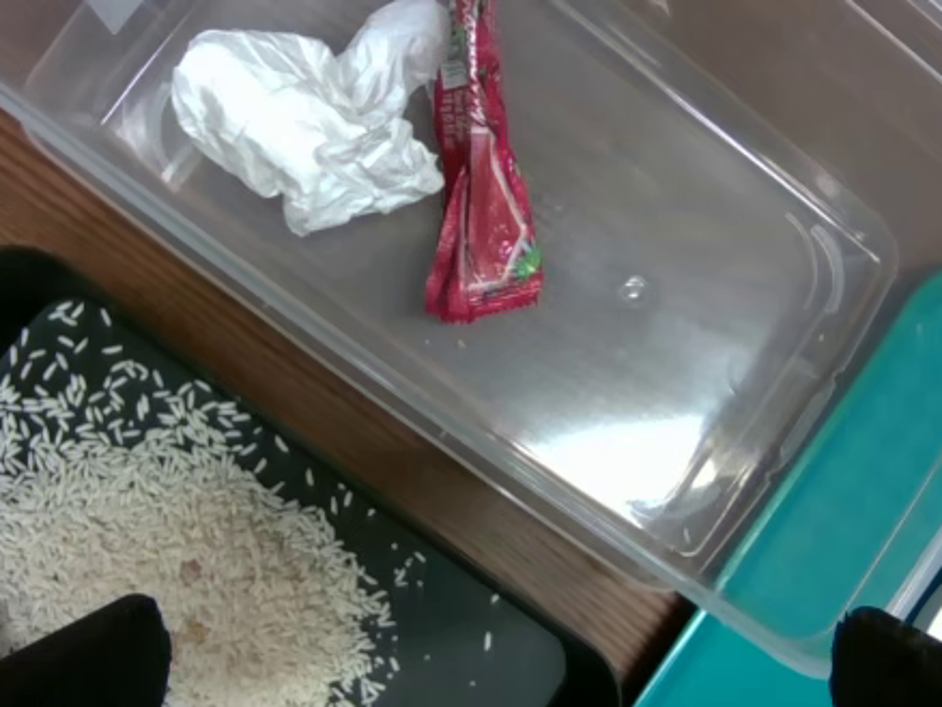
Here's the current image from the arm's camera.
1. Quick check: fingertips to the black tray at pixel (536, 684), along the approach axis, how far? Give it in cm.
12.8 centimetres.
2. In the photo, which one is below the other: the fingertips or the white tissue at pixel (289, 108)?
The fingertips.
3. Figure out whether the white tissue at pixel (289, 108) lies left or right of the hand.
Left.
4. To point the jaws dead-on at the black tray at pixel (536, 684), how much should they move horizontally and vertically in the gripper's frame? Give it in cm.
1.3 centimetres right, 15.7 centimetres down.
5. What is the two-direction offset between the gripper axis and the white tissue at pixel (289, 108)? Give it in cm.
6.8 centimetres left, 5.5 centimetres up.
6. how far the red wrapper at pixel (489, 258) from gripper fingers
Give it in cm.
17.1 centimetres.
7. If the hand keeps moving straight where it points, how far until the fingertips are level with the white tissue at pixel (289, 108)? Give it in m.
0.166 metres.
